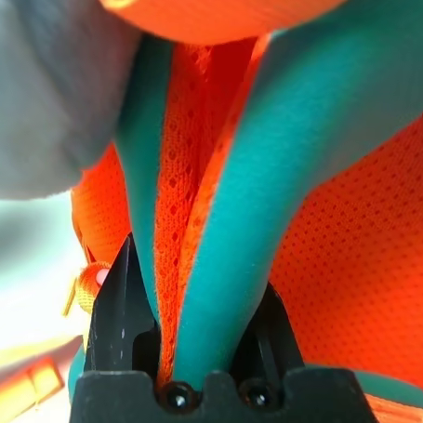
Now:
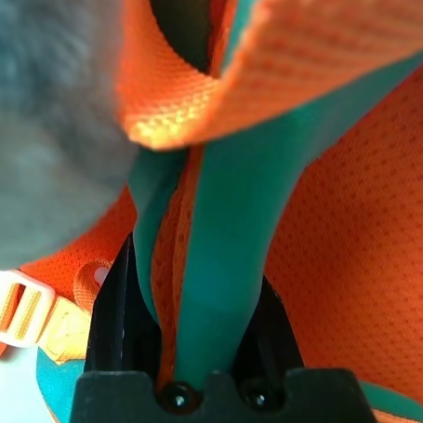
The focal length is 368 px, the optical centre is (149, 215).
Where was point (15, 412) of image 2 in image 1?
out of view
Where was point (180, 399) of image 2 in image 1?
on the gripper
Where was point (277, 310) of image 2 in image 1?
on the gripper
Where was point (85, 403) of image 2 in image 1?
on the gripper
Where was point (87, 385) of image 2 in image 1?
on the gripper
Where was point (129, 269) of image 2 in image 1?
on the gripper
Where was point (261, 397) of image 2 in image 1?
on the gripper
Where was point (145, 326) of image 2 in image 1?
on the gripper
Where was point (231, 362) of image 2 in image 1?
on the gripper
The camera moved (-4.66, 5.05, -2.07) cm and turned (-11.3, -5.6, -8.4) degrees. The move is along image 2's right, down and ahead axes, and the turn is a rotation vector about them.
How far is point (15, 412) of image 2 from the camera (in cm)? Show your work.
Same point in image 1: out of view, so can't triangulate
Estimated depth ~ 20.2 cm
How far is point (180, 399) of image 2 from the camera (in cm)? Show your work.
Same point in image 1: it moves with the camera, so can't triangulate
Estimated depth ~ 6.6 cm
